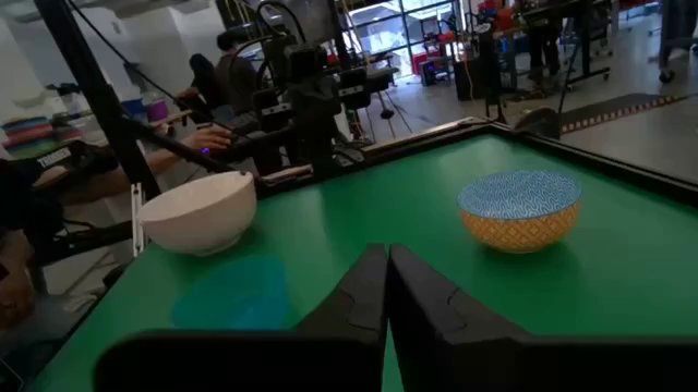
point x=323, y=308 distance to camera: 0.065 meters
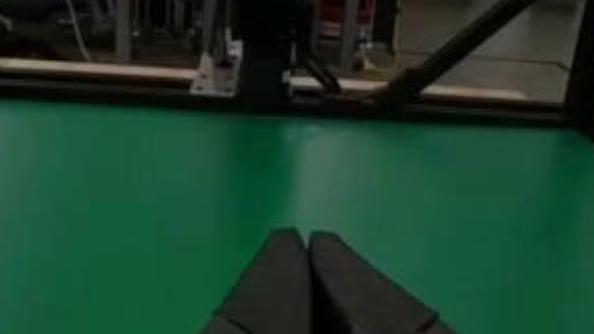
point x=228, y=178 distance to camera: 0.616 meters
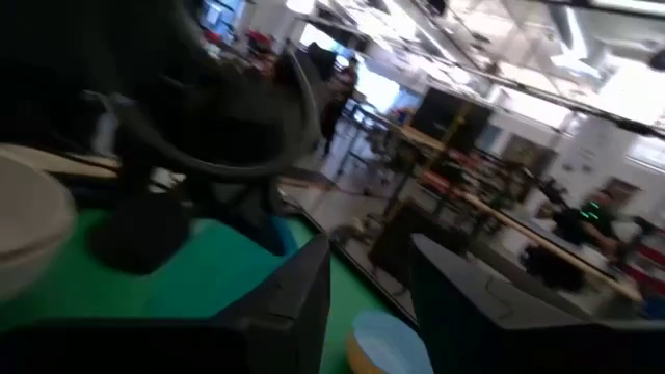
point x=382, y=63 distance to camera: 4.977 meters
